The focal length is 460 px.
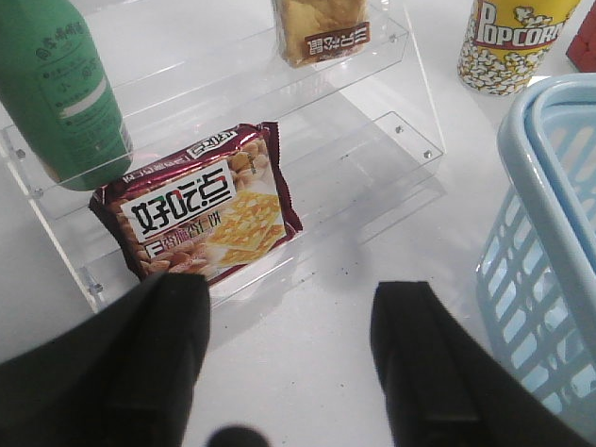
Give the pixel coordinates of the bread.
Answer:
[321,29]

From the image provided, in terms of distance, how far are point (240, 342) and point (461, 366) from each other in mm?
323

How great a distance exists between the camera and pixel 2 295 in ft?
1.342

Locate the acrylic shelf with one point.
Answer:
(372, 99)

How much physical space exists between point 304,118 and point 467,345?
47.3 centimetres

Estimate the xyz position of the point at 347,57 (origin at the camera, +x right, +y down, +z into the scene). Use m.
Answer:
(0.045, -0.150, 0.412)

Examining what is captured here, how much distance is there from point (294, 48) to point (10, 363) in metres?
0.364

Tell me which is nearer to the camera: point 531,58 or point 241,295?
point 241,295

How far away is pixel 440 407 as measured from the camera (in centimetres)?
7.6

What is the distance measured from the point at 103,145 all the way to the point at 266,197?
127 millimetres

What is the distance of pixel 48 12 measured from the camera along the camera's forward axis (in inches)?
9.83

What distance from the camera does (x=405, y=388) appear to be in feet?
0.281

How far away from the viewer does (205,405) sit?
0.363 m

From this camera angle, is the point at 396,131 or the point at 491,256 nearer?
the point at 491,256

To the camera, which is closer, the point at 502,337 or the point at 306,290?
the point at 502,337

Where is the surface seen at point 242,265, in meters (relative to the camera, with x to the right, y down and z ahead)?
(-0.048, 0.036, 0.401)

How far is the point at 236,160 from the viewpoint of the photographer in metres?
0.341

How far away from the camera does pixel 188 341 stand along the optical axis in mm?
94

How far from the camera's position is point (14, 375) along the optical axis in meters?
0.073
